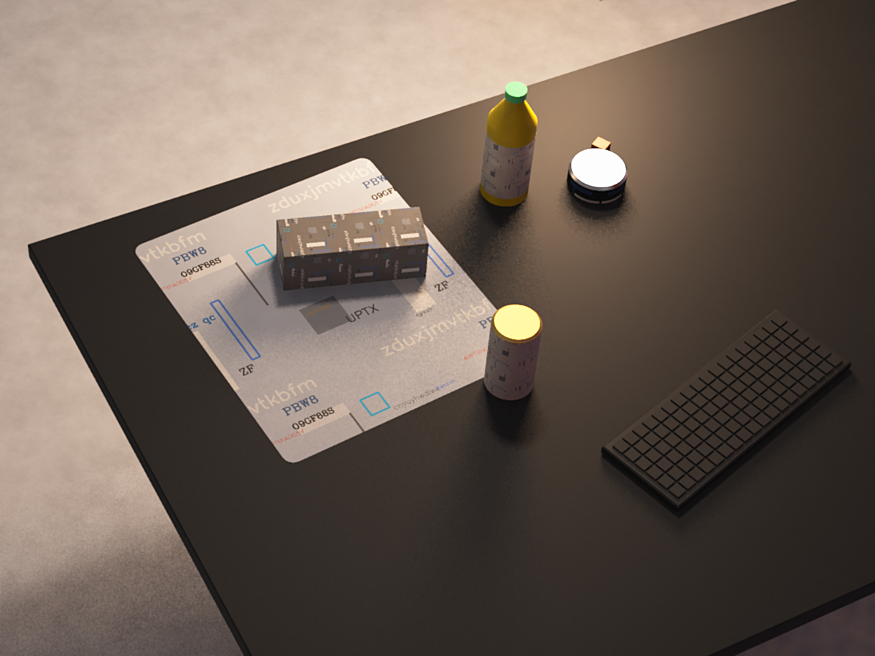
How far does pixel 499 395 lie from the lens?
2679mm

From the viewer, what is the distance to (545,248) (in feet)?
9.426

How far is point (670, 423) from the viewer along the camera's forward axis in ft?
8.717

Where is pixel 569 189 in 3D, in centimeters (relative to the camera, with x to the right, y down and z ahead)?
(18.9, -20.0, 294.9)

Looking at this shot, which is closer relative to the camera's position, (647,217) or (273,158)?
(647,217)

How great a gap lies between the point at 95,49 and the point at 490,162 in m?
1.367

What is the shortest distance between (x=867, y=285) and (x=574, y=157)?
0.452 metres

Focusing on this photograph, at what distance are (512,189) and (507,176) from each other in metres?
0.029

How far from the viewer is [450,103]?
12.947ft

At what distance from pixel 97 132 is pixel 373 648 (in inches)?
66.44

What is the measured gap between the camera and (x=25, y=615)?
10.260ft

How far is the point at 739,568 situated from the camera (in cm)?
253.4

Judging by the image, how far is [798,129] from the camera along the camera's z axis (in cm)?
306.9

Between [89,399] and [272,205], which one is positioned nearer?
[272,205]

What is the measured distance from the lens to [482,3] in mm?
4148

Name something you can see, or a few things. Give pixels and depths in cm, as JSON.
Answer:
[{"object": "box", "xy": [351, 248], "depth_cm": 275.8}]

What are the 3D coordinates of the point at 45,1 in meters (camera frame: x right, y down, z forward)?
(-0.777, -0.647, 4.066)

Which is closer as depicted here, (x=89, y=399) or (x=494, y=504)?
(x=494, y=504)
